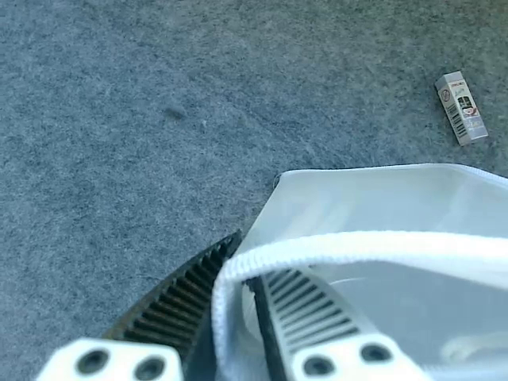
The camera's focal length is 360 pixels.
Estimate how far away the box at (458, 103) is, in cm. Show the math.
Actual span ≈ 5.8 cm
Edges: (446, 74), (474, 140)
Apparent span = √((474 − 446)² + (140 − 74)²) = 72 px
Distance from the camera = focal length × actual span ÷ apparent span = 360 × 5.8 ÷ 72 = 29.0 cm
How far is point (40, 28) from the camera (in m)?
0.313
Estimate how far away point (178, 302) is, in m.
0.098
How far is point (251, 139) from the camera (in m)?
0.291
